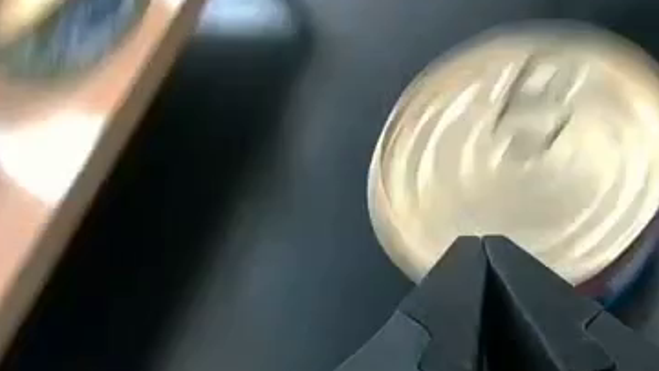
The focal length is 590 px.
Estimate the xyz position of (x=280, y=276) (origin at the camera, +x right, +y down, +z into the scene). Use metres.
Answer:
(-0.017, 0.034, 0.231)

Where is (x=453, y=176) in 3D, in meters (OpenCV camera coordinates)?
(0.033, -0.002, 0.156)

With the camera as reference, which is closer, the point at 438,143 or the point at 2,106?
the point at 438,143

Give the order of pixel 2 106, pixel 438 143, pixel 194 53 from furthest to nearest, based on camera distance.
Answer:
pixel 194 53 > pixel 2 106 > pixel 438 143

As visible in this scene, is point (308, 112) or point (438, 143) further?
point (308, 112)

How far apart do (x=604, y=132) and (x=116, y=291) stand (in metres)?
0.208

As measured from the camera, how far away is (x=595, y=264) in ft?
0.435

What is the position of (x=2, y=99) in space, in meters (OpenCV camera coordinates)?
(-0.147, -0.040, 0.298)

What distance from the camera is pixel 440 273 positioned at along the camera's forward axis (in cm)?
8.6

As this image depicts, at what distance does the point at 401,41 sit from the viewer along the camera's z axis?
26.6cm

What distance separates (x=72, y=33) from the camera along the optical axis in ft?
0.861

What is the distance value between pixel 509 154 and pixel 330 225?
3.78 inches

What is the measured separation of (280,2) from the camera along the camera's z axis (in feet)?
1.051

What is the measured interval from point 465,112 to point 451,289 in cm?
9.3

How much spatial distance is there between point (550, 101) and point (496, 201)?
32mm

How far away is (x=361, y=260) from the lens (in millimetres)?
218

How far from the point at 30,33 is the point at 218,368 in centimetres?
15.2

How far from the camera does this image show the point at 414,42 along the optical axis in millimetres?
261

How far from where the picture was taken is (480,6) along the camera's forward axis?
25.4cm

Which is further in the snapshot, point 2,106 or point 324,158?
point 2,106

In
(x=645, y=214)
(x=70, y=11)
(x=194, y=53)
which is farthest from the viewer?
(x=194, y=53)

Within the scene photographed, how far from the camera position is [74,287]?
0.914ft
